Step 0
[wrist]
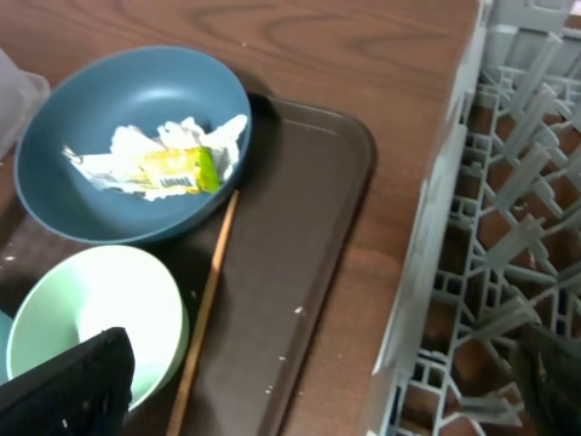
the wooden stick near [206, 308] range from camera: 316 mm.
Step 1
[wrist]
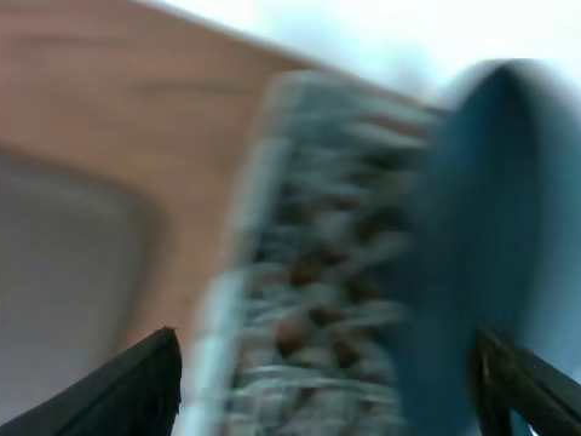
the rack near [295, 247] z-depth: 343 mm.
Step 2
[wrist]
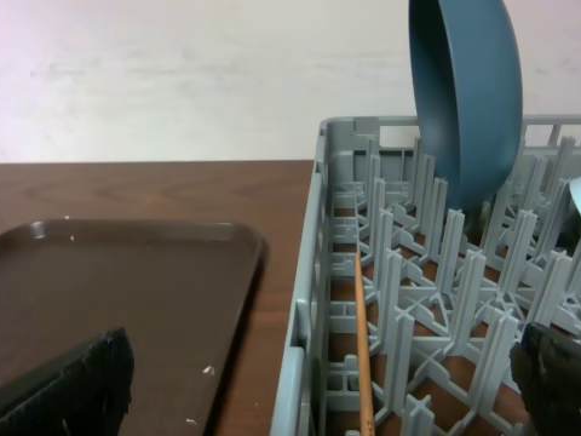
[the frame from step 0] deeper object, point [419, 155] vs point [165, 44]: Point [165, 44].
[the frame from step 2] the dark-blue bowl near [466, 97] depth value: 234 mm.
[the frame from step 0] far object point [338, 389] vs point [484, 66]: Point [484, 66].
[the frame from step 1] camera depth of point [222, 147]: 373 mm.
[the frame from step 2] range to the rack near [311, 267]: 231 mm.
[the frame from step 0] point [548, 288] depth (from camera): 275 mm.
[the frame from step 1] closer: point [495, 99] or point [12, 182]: Point [495, 99].
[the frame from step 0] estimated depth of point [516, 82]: 362 mm.
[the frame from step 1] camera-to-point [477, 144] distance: 227 mm.
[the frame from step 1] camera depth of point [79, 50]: 365 mm.
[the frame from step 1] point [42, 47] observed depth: 357 mm.
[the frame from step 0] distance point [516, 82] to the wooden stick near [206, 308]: 351 mm.
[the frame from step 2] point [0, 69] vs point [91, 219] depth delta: 126 mm.
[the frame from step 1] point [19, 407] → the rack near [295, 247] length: 221 mm.
